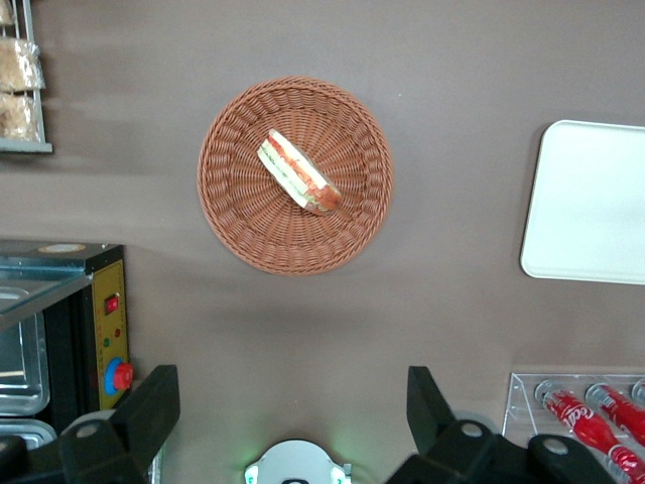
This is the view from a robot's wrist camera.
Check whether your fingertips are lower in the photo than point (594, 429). no
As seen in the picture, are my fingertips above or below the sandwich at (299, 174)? below
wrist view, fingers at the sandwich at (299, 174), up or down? up
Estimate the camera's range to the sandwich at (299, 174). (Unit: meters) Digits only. 0.534
